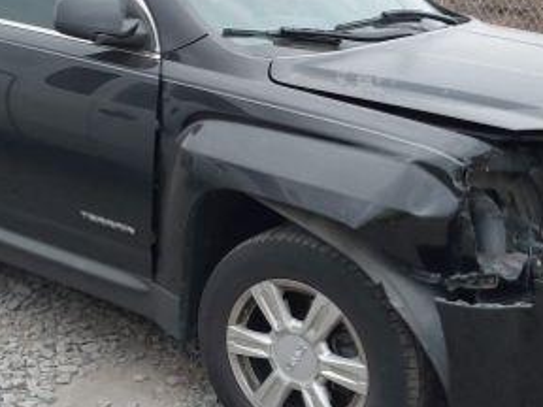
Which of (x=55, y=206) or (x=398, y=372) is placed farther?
(x=55, y=206)

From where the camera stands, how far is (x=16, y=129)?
352 centimetres

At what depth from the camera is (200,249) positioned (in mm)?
3190

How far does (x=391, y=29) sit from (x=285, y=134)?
96cm

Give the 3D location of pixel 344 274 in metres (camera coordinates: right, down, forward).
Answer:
(0.21, 0.21, 2.78)

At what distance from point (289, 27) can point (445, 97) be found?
80 cm

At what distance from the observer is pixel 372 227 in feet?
8.67

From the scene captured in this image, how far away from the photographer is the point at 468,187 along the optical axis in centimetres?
263

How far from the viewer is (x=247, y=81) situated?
3.00 m

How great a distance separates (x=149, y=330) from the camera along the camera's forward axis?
3983mm

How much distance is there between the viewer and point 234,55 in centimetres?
308

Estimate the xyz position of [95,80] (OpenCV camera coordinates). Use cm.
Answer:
(-62, -44, 329)

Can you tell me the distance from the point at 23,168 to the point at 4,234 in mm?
342

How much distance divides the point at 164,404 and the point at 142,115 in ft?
3.52

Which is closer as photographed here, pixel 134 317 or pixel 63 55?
pixel 63 55

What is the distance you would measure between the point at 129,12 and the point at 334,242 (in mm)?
1136

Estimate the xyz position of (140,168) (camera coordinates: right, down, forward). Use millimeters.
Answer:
(-451, -120, 3219)

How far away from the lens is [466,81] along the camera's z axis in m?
2.93

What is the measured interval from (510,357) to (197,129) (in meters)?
1.20

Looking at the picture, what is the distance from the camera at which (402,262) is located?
2693mm

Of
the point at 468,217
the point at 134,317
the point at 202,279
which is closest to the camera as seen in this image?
the point at 468,217

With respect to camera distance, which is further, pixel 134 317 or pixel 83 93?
pixel 134 317

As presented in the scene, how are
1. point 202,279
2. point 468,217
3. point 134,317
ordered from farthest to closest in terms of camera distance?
point 134,317, point 202,279, point 468,217
